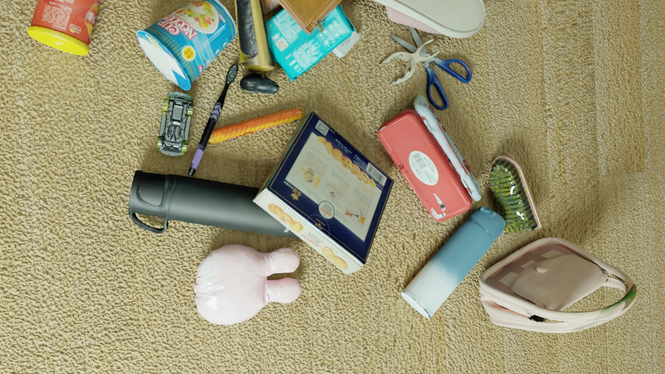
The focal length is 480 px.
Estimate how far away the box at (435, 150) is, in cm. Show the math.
Edge pixels: (399, 113), (463, 212)
True span across the view ≈ 20.2 cm
Span in the image = √((463 - 399)² + (212 - 113)²) = 118 px
Distance = focal length × true span / span in the image = 480 × 20.2 / 118 = 82.2 cm
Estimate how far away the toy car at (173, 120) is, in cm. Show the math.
Edge pixels: (180, 92), (170, 155)
True span across the view ≈ 9.2 cm
Span in the image = √((180 - 170)² + (155 - 92)²) = 64 px
Distance = focal length × true span / span in the image = 480 × 9.2 / 64 = 69.0 cm
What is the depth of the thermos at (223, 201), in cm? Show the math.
Edge pixels: (130, 218), (296, 236)
True span across the view ≈ 24.5 cm
Span in the image = √((296 - 130)² + (236 - 218)²) = 167 px
Distance = focal length × true span / span in the image = 480 × 24.5 / 167 = 70.4 cm
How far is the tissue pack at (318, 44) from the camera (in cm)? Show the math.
Edge pixels: (272, 56), (350, 20)
True span across the view ≈ 12.9 cm
Span in the image = √((350 - 272)² + (56 - 20)²) = 86 px
Distance = focal length × true span / span in the image = 480 × 12.9 / 86 = 72.0 cm
